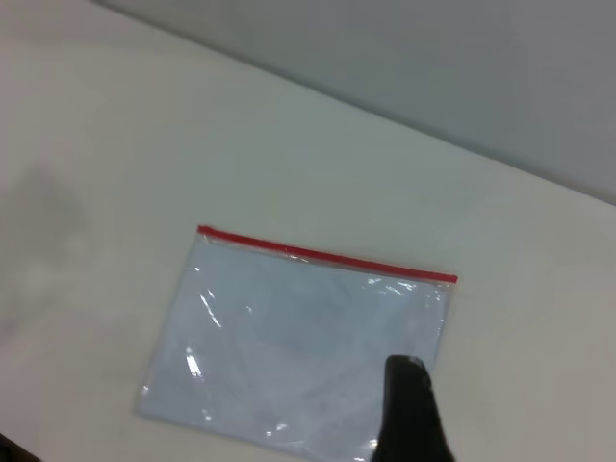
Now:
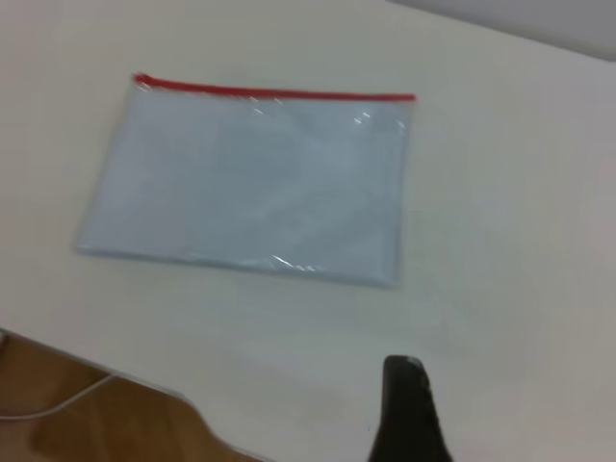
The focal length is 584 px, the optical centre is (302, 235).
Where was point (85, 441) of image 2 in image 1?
out of view
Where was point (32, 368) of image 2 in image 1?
hidden
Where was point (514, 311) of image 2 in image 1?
out of view
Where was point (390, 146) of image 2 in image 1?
[425, 331]
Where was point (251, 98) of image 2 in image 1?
[302, 260]
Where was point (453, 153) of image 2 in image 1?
[488, 347]
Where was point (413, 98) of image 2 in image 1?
[455, 280]
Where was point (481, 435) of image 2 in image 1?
out of view
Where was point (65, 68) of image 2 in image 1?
[144, 211]
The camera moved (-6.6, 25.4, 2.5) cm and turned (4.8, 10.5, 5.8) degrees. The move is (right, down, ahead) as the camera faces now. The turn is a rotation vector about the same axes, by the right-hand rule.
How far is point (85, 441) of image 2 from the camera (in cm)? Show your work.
Same point in image 1: out of view, so can't triangulate
Depth: about 127.2 cm
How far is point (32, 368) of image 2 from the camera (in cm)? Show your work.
Same point in image 1: hidden, so can't triangulate
Depth: about 135.0 cm
